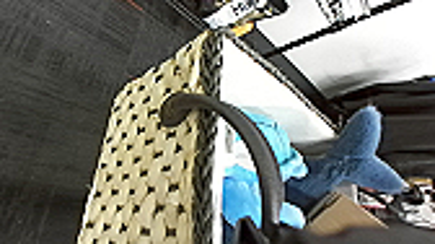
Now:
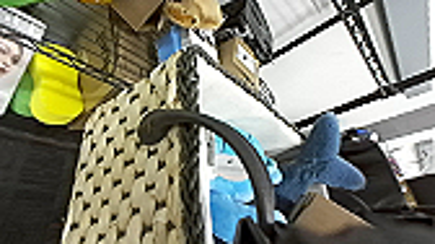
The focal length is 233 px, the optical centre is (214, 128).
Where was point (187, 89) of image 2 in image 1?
moved
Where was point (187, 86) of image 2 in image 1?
moved
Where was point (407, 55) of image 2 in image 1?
out of view
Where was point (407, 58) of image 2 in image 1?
out of view
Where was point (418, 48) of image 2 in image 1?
out of view
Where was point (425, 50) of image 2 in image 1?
out of view
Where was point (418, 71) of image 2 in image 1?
out of view
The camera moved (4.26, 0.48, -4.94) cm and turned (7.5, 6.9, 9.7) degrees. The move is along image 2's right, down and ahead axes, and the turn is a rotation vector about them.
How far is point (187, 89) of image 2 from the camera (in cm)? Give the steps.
Match in image 1: it moved, so can't triangulate
Depth by eye: about 21.1 cm
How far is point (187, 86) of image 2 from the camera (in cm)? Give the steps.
Match in image 1: it moved, so can't triangulate
Depth by eye: about 21.3 cm
